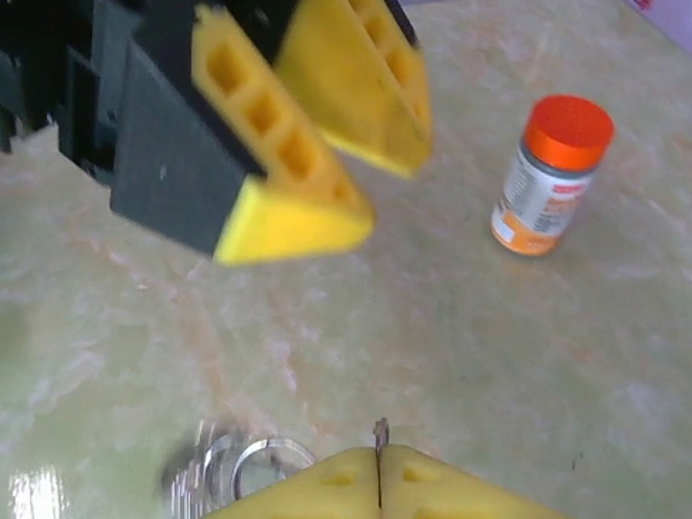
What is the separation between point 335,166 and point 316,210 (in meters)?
0.013

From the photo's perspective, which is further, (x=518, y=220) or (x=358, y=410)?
(x=518, y=220)

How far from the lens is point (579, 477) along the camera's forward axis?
30.8 centimetres

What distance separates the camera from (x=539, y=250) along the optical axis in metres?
0.392

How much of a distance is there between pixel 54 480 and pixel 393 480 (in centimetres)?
29.0

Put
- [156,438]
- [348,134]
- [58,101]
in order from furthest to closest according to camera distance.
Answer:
[156,438] > [348,134] > [58,101]

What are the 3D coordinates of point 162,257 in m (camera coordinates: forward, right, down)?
(0.393, -0.129, -0.002)

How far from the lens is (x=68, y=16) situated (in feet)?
0.437

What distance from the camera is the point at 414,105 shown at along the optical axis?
163 mm

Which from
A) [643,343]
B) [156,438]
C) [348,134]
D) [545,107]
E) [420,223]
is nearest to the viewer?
[348,134]

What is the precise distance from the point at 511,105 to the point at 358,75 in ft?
1.292

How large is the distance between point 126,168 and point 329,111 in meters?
0.066

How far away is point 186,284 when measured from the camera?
14.93 inches

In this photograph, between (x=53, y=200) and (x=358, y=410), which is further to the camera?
(x=53, y=200)

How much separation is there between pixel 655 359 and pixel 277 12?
32.7 centimetres

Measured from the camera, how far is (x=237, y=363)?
34.5cm

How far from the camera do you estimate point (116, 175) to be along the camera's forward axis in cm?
14.0

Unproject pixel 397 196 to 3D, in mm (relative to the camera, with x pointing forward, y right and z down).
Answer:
(436, 41, -50)

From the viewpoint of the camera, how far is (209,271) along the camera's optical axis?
387 mm

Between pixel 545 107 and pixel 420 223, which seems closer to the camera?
pixel 545 107

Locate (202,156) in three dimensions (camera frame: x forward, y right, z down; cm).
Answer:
(12.0, -3.1, -2.2)

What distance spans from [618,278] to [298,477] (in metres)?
0.377

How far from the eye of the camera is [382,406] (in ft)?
1.085
